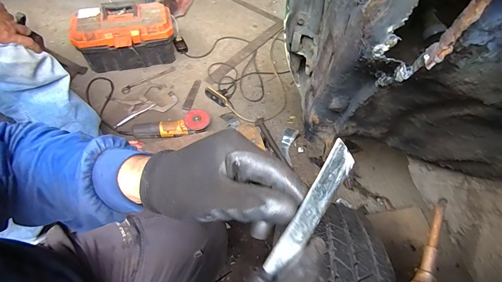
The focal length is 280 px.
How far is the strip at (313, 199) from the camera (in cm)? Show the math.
Opposite edges: (346, 146), (270, 277)
True span parallel to the image plane ~ 12.3 cm
Span in the image = sqrt((346 - 270)**2 + (277 - 146)**2) = 151 px
Distance from the camera = focal length * true span / span in the image = 280 * 12.3 / 151 = 22.8 cm
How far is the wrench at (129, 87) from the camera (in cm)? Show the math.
Opposite edges: (121, 92), (174, 66)
True span parallel to the image plane ~ 25.7 cm
Span in the image = sqrt((174 - 121)**2 + (92 - 66)**2) = 59 px
Distance from the camera = focal length * true span / span in the image = 280 * 25.7 / 59 = 122.0 cm
